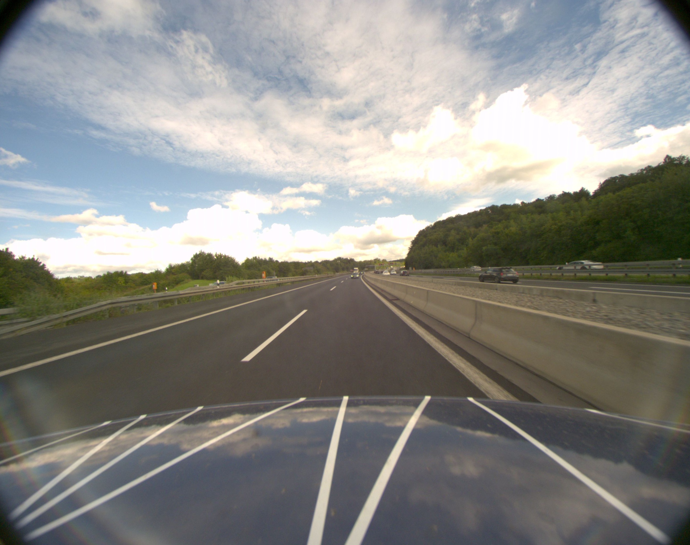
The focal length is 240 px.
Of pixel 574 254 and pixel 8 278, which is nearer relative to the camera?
pixel 8 278

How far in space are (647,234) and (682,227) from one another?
11.5ft

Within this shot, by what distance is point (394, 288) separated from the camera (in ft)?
52.2

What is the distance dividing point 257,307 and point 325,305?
3449 mm

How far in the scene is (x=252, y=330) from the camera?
743cm

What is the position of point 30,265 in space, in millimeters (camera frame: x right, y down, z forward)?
(-61919, -1800, 47471)

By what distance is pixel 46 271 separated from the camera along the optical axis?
49.4m

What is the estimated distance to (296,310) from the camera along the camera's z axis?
10.9 m

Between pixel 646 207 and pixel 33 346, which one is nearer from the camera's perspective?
pixel 33 346

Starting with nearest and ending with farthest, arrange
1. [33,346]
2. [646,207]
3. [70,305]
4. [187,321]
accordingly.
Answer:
[33,346]
[187,321]
[70,305]
[646,207]

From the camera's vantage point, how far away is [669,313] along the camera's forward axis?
157 inches

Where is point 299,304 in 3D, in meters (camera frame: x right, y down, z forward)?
(-2.60, 1.59, 13.35)

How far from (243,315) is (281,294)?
9.78m

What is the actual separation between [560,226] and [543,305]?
68.0m

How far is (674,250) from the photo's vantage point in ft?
129

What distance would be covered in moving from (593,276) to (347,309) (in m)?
23.9

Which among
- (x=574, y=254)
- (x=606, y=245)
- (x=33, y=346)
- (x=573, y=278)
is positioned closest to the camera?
(x=33, y=346)

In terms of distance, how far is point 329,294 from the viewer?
58.6ft

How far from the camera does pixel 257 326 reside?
25.9ft

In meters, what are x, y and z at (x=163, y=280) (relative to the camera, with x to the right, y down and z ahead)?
(-55.24, 1.47, 73.35)

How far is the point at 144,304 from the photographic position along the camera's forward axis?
11.8m

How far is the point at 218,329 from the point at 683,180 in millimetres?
66413

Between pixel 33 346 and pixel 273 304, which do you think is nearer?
pixel 33 346
